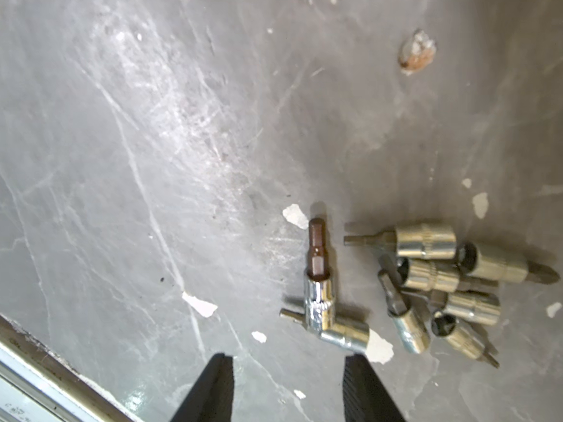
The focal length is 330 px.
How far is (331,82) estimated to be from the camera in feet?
0.305

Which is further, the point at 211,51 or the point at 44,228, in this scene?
the point at 44,228

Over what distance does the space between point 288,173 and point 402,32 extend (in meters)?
0.050

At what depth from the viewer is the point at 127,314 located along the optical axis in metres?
0.141

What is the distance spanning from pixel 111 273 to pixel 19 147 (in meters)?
0.053

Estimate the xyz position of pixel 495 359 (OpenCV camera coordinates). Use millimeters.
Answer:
(89, 57, 142)

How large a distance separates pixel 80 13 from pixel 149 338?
119 millimetres

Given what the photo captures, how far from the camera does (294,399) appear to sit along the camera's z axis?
0.528 feet

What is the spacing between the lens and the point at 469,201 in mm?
108

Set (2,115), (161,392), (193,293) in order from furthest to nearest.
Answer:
(161,392) > (193,293) > (2,115)

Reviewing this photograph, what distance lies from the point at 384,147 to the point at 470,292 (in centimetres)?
6.0

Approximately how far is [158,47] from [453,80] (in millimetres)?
85

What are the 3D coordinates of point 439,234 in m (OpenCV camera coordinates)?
(0.051, 0.007, 0.106)

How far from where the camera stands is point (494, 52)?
0.285 ft

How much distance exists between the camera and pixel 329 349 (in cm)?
14.4

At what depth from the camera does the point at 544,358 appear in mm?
140

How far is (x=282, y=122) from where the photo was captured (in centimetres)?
9.9

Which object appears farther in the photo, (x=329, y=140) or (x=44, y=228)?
(x=44, y=228)

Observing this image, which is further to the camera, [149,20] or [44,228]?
[44,228]

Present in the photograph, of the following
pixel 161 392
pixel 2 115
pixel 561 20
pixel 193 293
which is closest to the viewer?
pixel 561 20

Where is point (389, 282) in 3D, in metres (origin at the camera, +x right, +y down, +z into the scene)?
(0.038, 0.023, 0.118)

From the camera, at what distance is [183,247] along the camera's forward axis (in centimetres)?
12.3

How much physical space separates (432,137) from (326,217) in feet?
0.135
